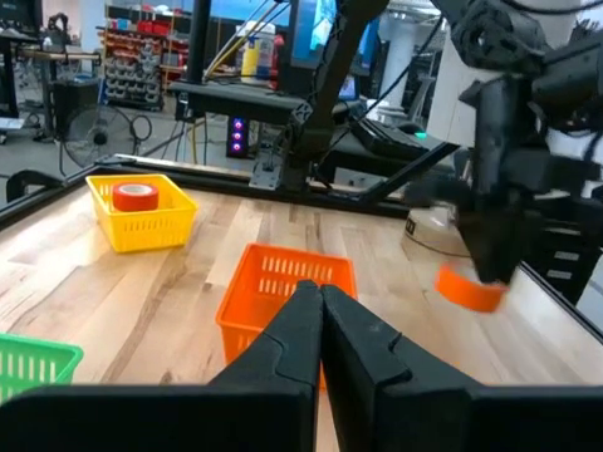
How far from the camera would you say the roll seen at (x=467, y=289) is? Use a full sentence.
The camera sees the roll seen at (x=467, y=289) at a depth of 419 mm.

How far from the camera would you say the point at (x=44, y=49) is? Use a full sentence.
The camera sees the point at (x=44, y=49) at a depth of 3010 mm.

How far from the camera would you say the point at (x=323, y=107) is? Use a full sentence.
The camera sees the point at (x=323, y=107) at a depth of 674 mm.

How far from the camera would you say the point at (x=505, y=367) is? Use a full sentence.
The camera sees the point at (x=505, y=367) at a depth of 413 mm.

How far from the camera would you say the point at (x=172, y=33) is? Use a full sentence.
The camera sees the point at (x=172, y=33) at a depth of 3605 mm.

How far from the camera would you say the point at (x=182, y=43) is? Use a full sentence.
The camera sees the point at (x=182, y=43) at a depth of 3628 mm.

